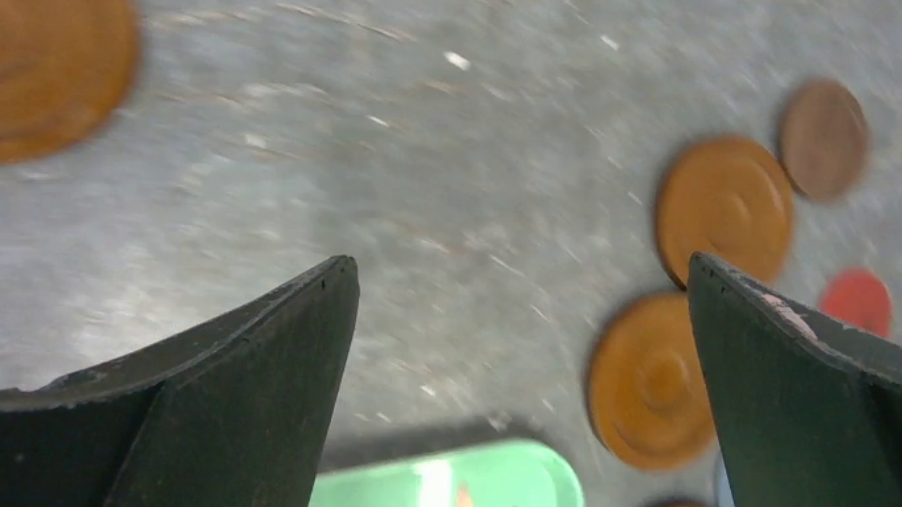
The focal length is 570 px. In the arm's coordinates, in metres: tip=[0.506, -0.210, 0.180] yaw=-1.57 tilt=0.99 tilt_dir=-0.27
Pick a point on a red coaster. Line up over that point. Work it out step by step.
Red coaster: at (854, 295)
Spot straight below the gripper: (404, 247)
Offset right in the image: about 0.340 m
Offset up in the image: about -0.044 m
Image right, in the arm's axes = (cos(yaw), sin(yaw)) = (cos(-1.57), sin(-1.57)) = (0.001, -1.000)
Image up, in the arm's axes = (-sin(yaw), cos(yaw)) = (1.000, 0.001)
Move = offset right * image right + offset up * image up = 0.340 * (0.001, -1.000) + (-0.044) * (1.000, 0.001) = (-0.044, -0.340) m
Goal = tip + move = (0.506, -0.210) + (-0.044, -0.340) = (0.462, -0.550) m
Distance to move = sqrt((-0.044)^2 + (-0.340)^2) = 0.343 m
Lined up to begin with (within 0.02 m)? 0.343 >= 0.02, so no
